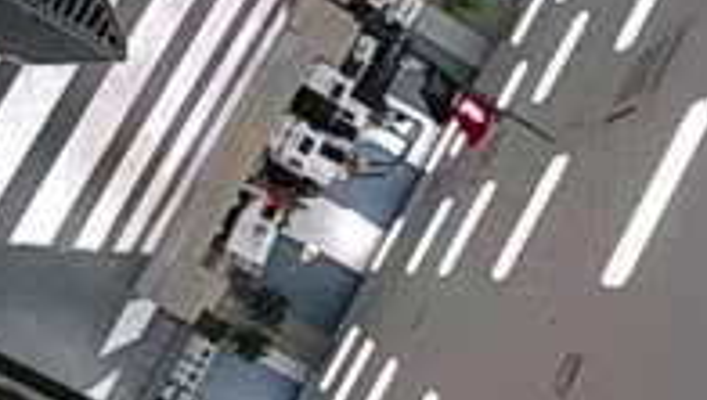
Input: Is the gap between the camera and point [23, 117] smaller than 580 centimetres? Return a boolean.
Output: true
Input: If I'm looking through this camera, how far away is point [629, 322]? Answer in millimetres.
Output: about 3861 millimetres
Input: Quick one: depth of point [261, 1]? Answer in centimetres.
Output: about 519.7 centimetres
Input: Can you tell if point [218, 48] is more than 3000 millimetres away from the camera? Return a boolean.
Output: true
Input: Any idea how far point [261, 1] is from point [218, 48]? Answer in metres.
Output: about 0.628 metres
